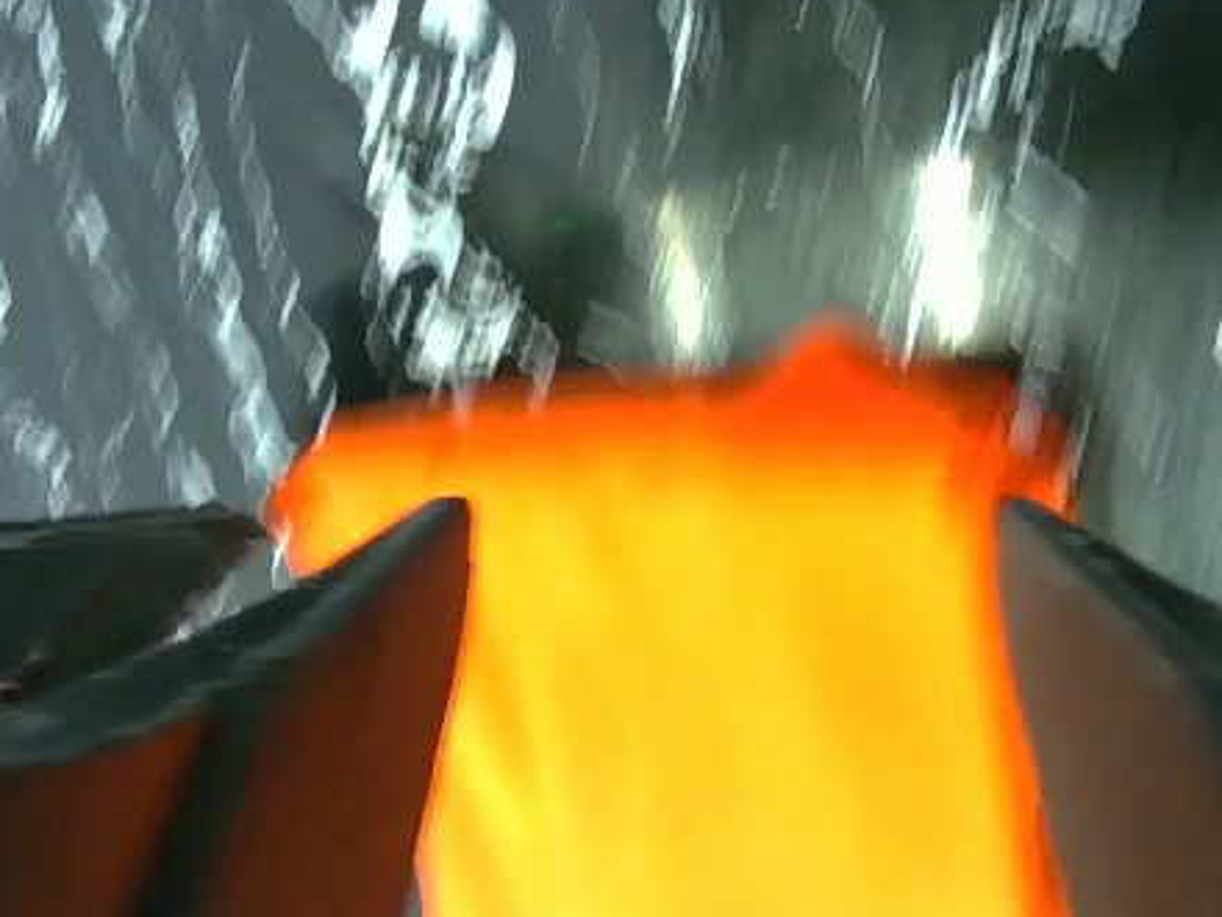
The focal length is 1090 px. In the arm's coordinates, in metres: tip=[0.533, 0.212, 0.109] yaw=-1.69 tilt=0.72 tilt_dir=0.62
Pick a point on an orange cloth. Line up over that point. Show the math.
Orange cloth: pixel (737, 804)
Where the gripper would land: (962, 336)
Offset right in the picture ≈ -0.035 m
Offset up in the picture ≈ -0.109 m
Picture right, in the arm's axes = (cos(yaw), sin(yaw)) = (cos(-1.69), sin(-1.69)) = (-0.119, -0.993)
Picture up, in the arm's axes = (-sin(yaw), cos(yaw)) = (0.993, -0.119)
Move = offset right × picture right + offset up × picture up = -0.035 × (-0.119, -0.993) + (-0.109) × (0.993, -0.119) = (-0.104, 0.048) m
Goal = tip + move = (0.533, 0.212) + (-0.104, 0.048) = (0.429, 0.260) m
Distance to move = √((-0.104)² + 0.048²) = 0.115 m
Lined up before the move (within 0.02 m)? 0.115 ≥ 0.02, so no
